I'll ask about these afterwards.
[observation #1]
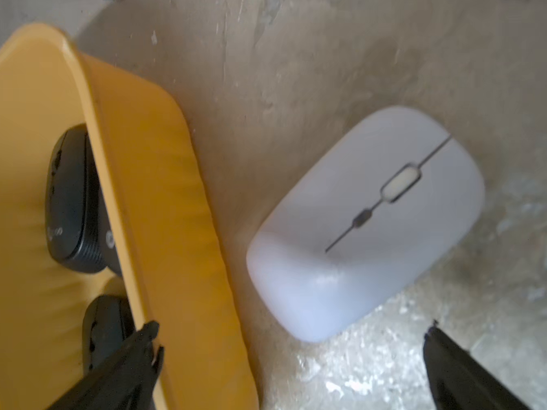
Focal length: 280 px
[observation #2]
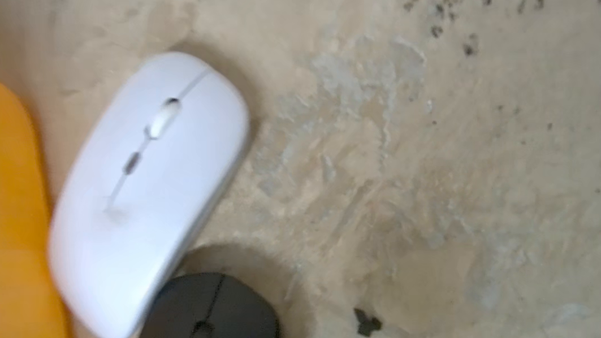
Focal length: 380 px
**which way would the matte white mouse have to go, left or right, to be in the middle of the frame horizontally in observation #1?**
left

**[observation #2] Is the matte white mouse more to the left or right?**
left

